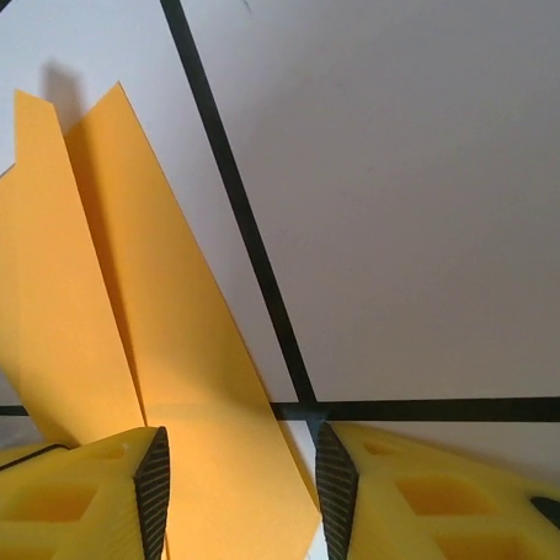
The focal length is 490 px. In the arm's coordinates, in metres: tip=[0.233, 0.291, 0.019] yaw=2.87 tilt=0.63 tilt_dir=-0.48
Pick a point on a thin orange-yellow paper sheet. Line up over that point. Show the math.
Thin orange-yellow paper sheet: pixel (16, 257)
Where the gripper would land: (266, 427)
Error right in the image ≈ -0.078 m
Error up in the image ≈ 0.024 m
Image right, in the arm's axes = (cos(yaw), sin(yaw)) = (cos(2.87), sin(2.87)) = (-0.963, 0.268)
Image up, in the arm's axes = (-sin(yaw), cos(yaw)) = (-0.268, -0.963)
Move = error right · image right + error up · image up = -0.078 · (-0.963, 0.268) + 0.024 · (-0.268, -0.963) = (0.069, -0.044) m
Target = tip + move = (0.233, 0.291) + (0.069, -0.044) = (0.302, 0.247) m
Distance to move = √(0.069² + (-0.044)²) = 0.082 m
Lined up already (within 0.02 m)? 0.082 ≥ 0.02, so no
